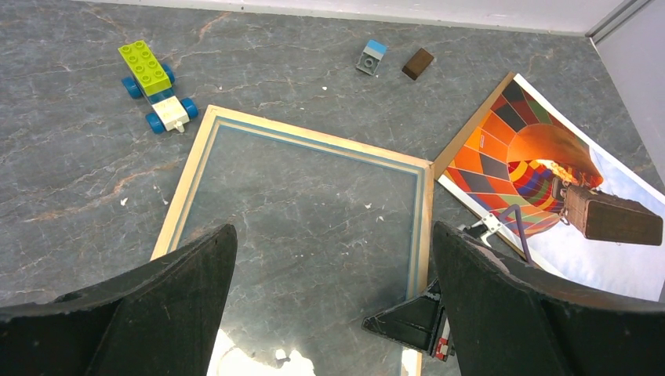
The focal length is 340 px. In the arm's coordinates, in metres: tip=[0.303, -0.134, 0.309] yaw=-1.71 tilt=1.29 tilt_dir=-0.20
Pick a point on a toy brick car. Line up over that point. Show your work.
Toy brick car: at (148, 82)
Where the gripper would land: (284, 297)
Gap right in the picture: about -0.181 m
Gap up in the picture: about 0.237 m
Picture right, in the arm's axes = (cos(yaw), sin(yaw)) = (cos(-1.71), sin(-1.71)) = (-0.139, -0.990)
Picture up, in the arm's axes = (-sin(yaw), cos(yaw)) = (0.990, -0.139)
Move = gap right * picture right + gap up * picture up = -0.181 * (-0.139, -0.990) + 0.237 * (0.990, -0.139) = (0.260, 0.146) m
Goal = tip + move = (0.303, -0.134) + (0.260, 0.146) = (0.563, 0.012) m
Distance to move = sqrt(0.260^2 + 0.146^2) = 0.298 m
Lined up to begin with (within 0.02 m)? 0.298 >= 0.02, so no
